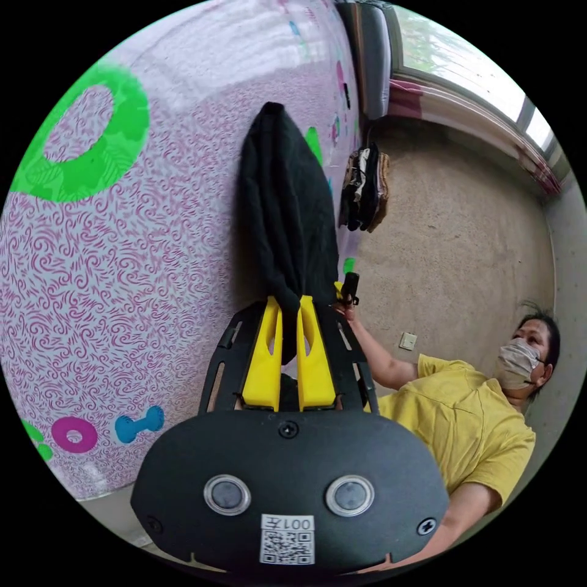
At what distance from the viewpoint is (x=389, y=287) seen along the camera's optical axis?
1.04 m

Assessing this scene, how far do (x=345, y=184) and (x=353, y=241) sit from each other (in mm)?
480

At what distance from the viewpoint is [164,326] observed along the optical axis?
95 millimetres

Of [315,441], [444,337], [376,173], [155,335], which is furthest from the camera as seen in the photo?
[444,337]

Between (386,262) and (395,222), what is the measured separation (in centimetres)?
31.3

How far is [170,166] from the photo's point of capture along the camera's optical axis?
61 mm

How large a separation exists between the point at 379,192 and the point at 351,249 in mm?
504

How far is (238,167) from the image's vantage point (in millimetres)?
107

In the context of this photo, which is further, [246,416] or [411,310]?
[411,310]

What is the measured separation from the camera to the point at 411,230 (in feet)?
3.27

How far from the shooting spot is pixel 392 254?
3.394 feet

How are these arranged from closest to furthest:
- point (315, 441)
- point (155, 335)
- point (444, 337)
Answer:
point (315, 441) → point (155, 335) → point (444, 337)

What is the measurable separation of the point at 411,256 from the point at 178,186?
50.24 inches

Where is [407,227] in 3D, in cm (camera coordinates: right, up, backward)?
(79.2, 49.9, -100.5)

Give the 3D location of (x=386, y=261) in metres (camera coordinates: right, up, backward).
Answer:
(0.612, 0.245, -1.046)

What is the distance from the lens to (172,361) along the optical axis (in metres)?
0.10

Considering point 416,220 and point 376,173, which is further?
point 416,220

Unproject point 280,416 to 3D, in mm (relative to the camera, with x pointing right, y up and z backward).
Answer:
(-5, -40, -50)

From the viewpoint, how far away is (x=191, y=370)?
0.13 m

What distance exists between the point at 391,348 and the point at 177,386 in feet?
3.93

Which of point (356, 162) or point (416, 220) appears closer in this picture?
point (356, 162)

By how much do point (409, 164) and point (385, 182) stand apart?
89.3 centimetres

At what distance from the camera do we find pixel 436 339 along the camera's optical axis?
3.003ft
